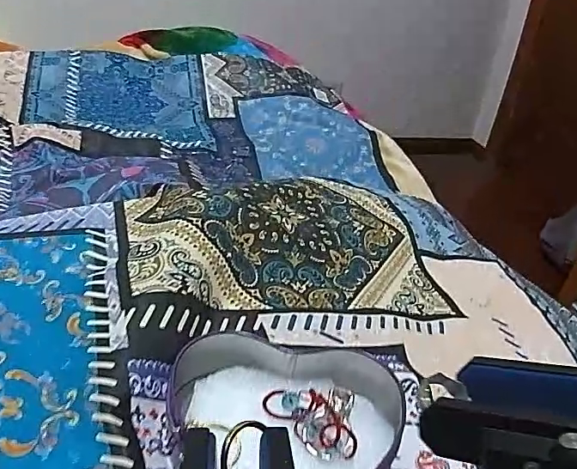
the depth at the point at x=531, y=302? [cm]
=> 40.5 cm
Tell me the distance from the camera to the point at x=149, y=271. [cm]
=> 27.1 cm
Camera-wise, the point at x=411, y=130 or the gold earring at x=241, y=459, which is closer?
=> the gold earring at x=241, y=459
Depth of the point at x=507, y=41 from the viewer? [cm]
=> 202.6 cm
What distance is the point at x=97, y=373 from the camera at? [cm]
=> 21.9 cm
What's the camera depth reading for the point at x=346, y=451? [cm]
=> 19.6 cm
